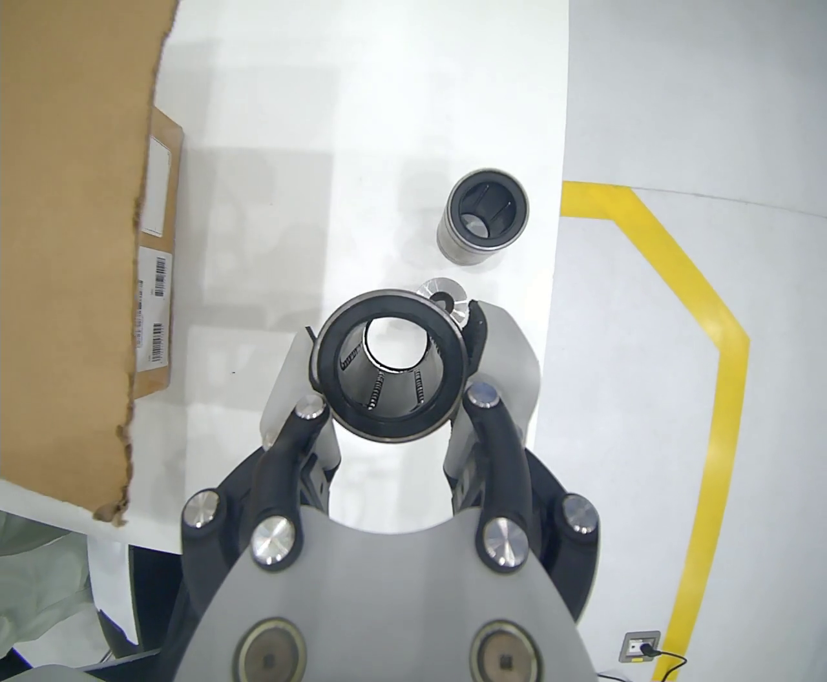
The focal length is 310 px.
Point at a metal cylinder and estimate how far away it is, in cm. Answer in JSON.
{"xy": [486, 209], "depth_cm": 23.0}
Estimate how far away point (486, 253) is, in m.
0.199
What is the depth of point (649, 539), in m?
0.810
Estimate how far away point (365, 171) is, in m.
0.258
